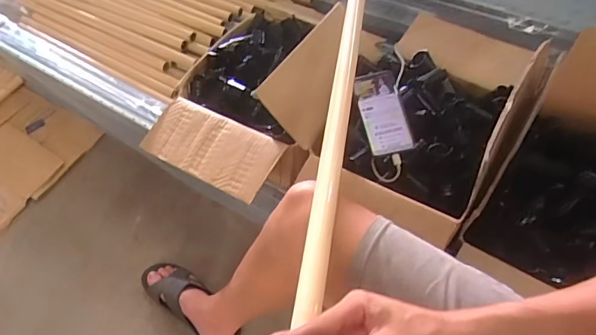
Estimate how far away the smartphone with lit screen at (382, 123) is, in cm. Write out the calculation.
Edge pixels: (377, 94), (394, 153)
Real size ≈ 10.8 cm
Size in the image = sqrt((394 - 377)^2 + (153 - 94)^2) = 61 px
Focal length ≈ 470 px
Depth = focal length * real size / size in the image = 470 * 10.8 / 61 = 83.2 cm
